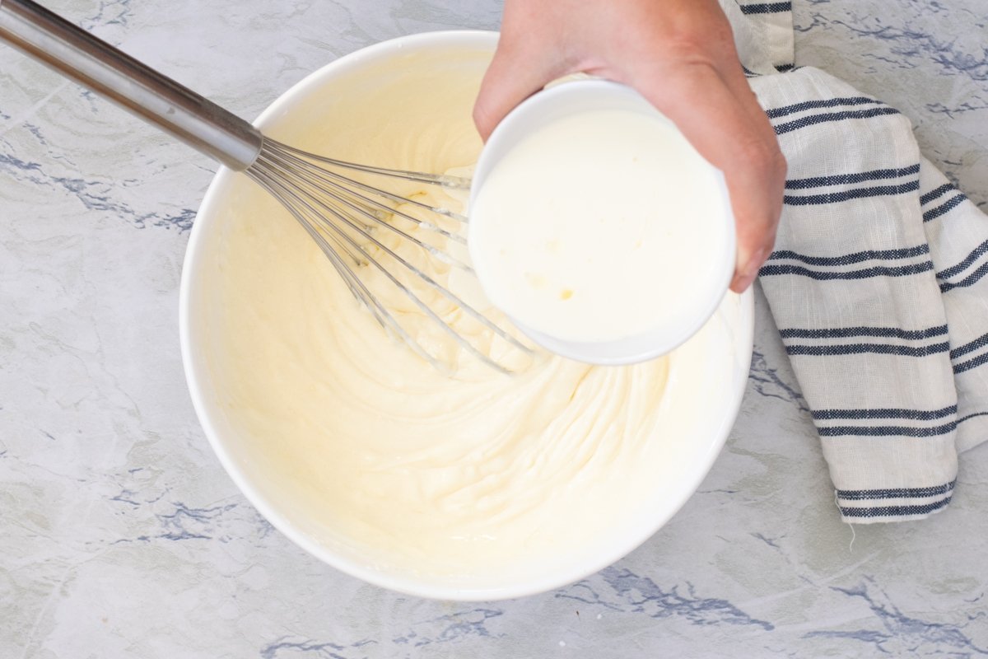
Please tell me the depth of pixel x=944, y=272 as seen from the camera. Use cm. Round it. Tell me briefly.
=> It's about 63 cm away.
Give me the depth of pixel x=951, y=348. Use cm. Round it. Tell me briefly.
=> 63 cm.
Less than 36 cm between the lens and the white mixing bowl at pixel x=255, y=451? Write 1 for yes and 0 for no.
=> 0
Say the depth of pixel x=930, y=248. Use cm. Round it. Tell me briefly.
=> Pixel x=930, y=248 sits about 63 cm away.
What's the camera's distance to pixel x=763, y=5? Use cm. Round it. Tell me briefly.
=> Roughly 63 cm from the viewpoint.
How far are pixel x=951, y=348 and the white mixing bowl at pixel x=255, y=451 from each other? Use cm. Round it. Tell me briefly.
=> Close to 34 cm.
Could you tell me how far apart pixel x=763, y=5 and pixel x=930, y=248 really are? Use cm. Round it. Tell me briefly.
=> About 14 cm.
